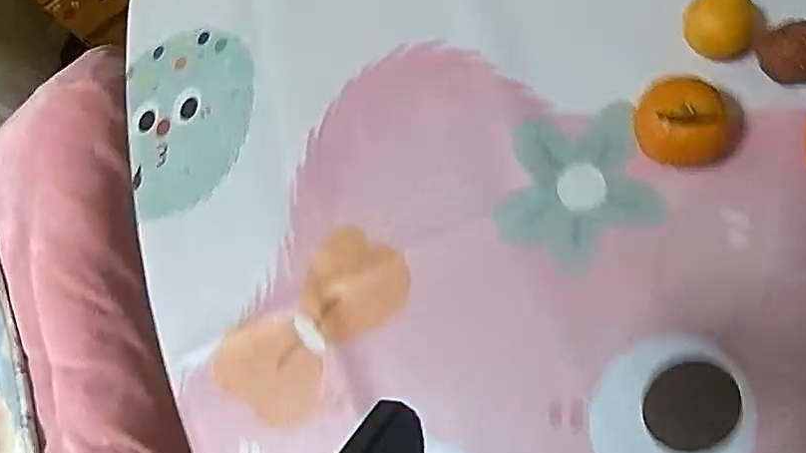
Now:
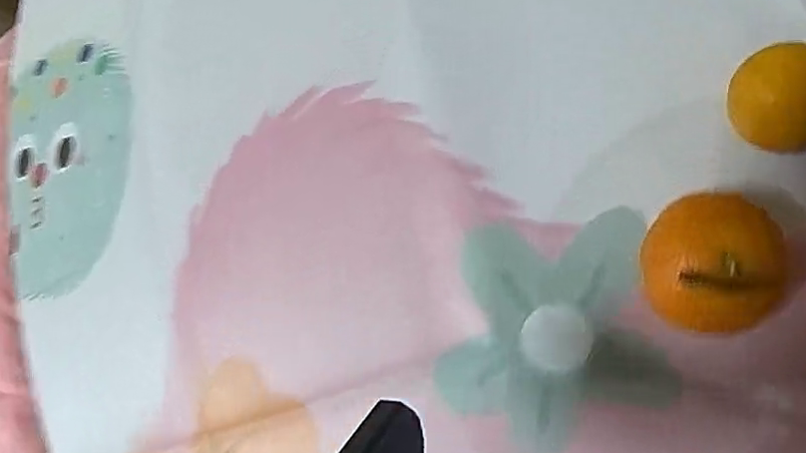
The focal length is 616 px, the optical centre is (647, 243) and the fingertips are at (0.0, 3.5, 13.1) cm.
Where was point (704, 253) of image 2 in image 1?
[670, 103]
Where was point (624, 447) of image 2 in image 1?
[633, 255]
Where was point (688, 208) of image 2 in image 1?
[660, 85]
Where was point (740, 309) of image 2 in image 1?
[702, 149]
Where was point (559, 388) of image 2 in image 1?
[584, 218]
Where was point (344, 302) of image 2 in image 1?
[429, 178]
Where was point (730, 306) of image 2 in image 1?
[694, 143]
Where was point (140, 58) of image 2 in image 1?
[255, 36]
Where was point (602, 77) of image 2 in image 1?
[600, 24]
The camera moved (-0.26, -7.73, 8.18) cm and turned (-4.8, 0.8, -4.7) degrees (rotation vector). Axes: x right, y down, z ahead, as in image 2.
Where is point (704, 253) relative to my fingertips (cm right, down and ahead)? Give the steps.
In image 1: (670, 103)
Lens distortion: small
Without the rotation = (670, 103) rotated by (4.8, -0.8, 4.7) degrees = (676, 50)
Disparity in y = 50 − 253 = -203 px
Pixels from centre = 50 − 243 = -193 px
Depth = (focal length × move down − pixels from centre × move ahead) / disparity = (616 × (-7.73) − (-193) × 8.18) / (-203) = (-4761.68 − (-1578.74)) / (-203) = -3182.94 / (-203) = 15.7 cm
Right of the camera = (x − centre x) × depth / focal length = (704 − 647) × 15.7 / 616 = 1.5 cm
Down from the camera = (y − centre y) × depth / focal length = (253 − 243) × 15.7 / 616 = 0.3 cm
Offset = (right, down, depth) − fingertips = (1.5, 0.3, 15.7) − (0.0, 3.5, 13.1) = (1.5, -3.2, 2.6) cm
Would the fingertips close on that exact spot? no
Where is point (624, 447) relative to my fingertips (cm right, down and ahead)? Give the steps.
In image 1: (633, 255)
Lens distortion: small
Without the rotation = (633, 255) rotated by (4.8, -0.8, 4.7) degrees = (626, 202)
Disparity in y = 202 − 447 = -245 px
Pixels from centre = 202 − 243 = -41 px
Depth = (focal length × move down − pixels from centre × move ahead) / disparity = (616 × (-7.73) − (-41) × 8.18) / (-245) = (-4761.68 − (-335.38)) / (-245) = -4426.3 / (-245) = 18.1 cm
Right of the camera ≈ -0.7 cm
Down from the camera ≈ 6.2 cm
Offset = (right, down, depth) − fingertips = (-0.7, 6.2, 18.1) − (0.0, 3.5, 13.1) = (-0.7, 2.7, 5.0) cm
Would the fingertips close on that exact spot? no
